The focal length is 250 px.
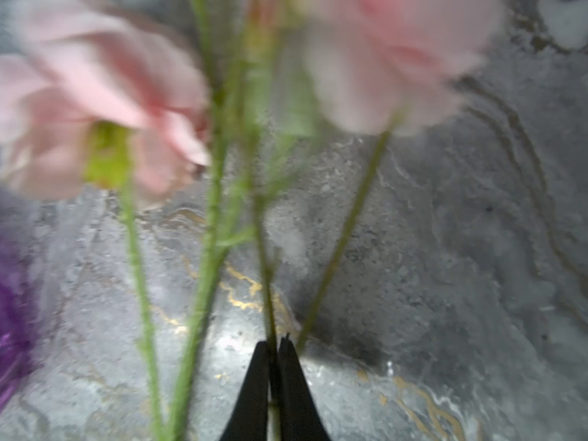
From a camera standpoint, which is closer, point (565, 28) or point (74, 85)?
point (74, 85)

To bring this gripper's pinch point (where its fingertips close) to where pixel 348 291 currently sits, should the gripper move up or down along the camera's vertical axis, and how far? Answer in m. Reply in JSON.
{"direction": "up", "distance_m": 0.020}

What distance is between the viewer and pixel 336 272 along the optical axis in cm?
11.2

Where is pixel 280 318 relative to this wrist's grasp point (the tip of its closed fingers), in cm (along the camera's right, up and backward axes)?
(-0.1, 0.7, -2.0)

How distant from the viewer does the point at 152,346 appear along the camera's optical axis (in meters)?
0.126

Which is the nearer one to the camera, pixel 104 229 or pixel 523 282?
pixel 523 282

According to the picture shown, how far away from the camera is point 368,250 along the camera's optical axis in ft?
0.361

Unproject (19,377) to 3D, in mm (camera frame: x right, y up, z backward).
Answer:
(-164, -88, -136)

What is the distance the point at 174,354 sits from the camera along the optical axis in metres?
0.125

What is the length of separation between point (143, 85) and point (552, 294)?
0.545ft

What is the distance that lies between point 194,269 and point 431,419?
0.408 ft

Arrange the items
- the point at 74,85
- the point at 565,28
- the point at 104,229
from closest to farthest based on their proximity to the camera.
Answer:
the point at 74,85
the point at 565,28
the point at 104,229

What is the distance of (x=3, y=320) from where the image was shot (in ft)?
0.424

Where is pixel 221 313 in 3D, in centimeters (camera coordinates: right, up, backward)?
(-3.6, -4.3, -12.0)

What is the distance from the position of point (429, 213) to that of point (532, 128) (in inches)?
1.82

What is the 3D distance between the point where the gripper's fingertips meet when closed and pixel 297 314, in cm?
2.3

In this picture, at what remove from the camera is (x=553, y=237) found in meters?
0.102

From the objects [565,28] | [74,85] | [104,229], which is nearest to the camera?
[74,85]

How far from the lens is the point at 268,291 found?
0.116 metres

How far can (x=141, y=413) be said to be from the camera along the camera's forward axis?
0.131m

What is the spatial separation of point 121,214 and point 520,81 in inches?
7.33

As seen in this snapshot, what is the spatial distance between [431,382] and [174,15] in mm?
193

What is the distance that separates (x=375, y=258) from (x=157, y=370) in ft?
0.408

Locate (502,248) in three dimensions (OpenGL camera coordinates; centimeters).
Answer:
(8.2, -1.0, -10.4)

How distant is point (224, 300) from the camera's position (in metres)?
0.119

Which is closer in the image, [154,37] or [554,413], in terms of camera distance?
[154,37]

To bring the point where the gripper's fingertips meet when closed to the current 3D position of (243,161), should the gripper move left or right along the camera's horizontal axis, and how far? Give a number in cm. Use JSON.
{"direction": "left", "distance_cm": 1.8}
